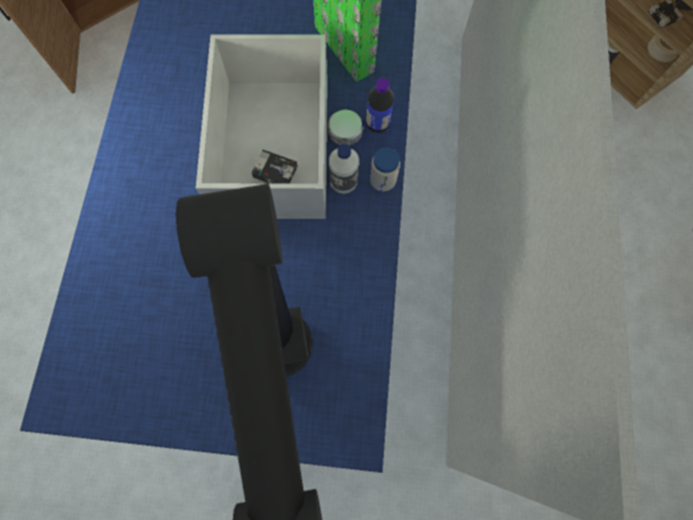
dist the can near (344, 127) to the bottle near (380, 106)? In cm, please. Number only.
11
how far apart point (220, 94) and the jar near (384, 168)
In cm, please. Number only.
43
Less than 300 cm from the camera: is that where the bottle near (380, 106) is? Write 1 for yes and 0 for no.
1
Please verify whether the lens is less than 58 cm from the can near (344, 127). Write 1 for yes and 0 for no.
0
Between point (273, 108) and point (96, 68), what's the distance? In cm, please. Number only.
133
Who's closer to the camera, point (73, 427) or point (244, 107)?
point (73, 427)
